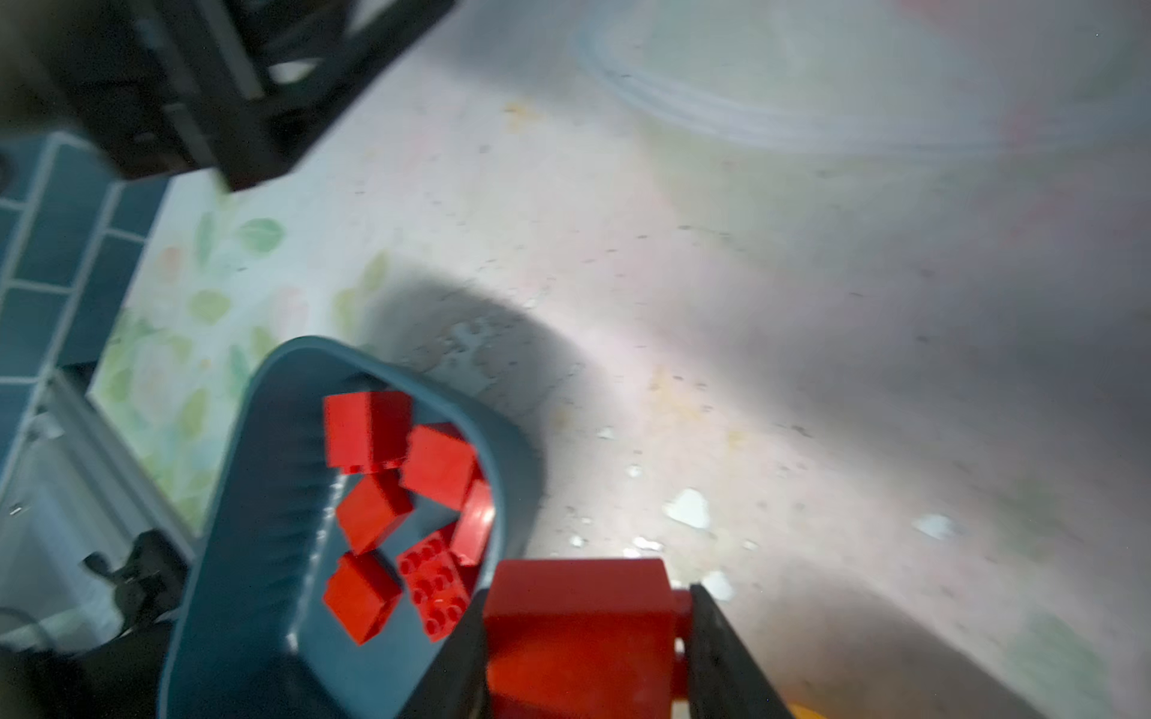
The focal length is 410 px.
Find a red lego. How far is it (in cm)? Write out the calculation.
Location: (361, 595)
Endpoints: (338, 564), (384, 624)
Apparent span = √((384 - 338)² + (624 - 564)²) = 76 px
Real span ≈ 4.4 cm
Distance = focal length · real span / apparent span = 410 · 4.4 / 76 = 23.7 cm
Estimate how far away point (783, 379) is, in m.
0.190
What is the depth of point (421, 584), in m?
0.219
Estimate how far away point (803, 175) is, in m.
0.192
